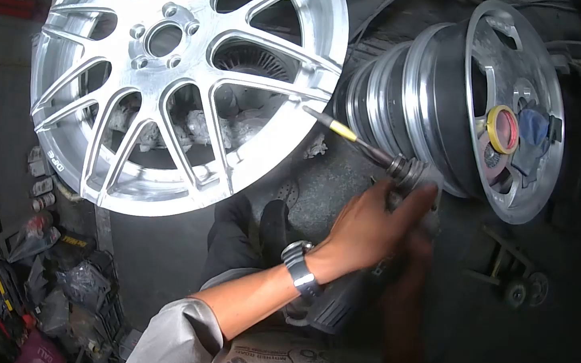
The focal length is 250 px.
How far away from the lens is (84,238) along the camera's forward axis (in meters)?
1.094

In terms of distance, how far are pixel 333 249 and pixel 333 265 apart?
1.8cm

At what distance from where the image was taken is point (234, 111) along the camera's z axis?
866mm

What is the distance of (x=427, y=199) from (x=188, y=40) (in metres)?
0.402

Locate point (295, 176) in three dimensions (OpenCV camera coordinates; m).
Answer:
(0.022, -0.024, 1.154)

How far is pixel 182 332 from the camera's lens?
0.197m

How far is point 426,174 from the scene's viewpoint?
0.250 metres

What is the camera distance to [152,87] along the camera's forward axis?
314 millimetres

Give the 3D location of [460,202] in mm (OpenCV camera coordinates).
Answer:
(1024, 103, 1213)

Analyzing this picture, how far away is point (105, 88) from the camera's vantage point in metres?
0.294

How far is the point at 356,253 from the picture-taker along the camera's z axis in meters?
0.243

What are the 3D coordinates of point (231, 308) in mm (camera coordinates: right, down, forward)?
(-64, 142, 243)

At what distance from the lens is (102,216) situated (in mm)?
1117

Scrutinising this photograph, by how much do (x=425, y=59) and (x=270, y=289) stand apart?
563 millimetres

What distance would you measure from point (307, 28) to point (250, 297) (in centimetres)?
42.7

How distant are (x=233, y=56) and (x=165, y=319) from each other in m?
0.795

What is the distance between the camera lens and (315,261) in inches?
9.82

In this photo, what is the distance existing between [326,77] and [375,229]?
7.81 inches
